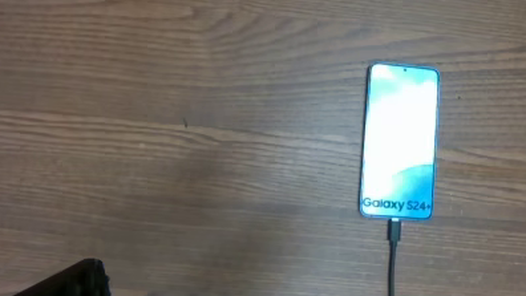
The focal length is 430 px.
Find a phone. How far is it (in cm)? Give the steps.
Position in the image: (401, 108)
Edges: (395, 218), (404, 66)
Size in pixels = √((404 - 395)² + (218 - 66)²) = 152 px
True size ≈ 15.7 cm
Depth = focal length × true size / size in pixels = 430 × 15.7 / 152 = 44.4 cm
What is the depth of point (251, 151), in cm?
43.6
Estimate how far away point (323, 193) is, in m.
0.439
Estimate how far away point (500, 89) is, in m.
0.469
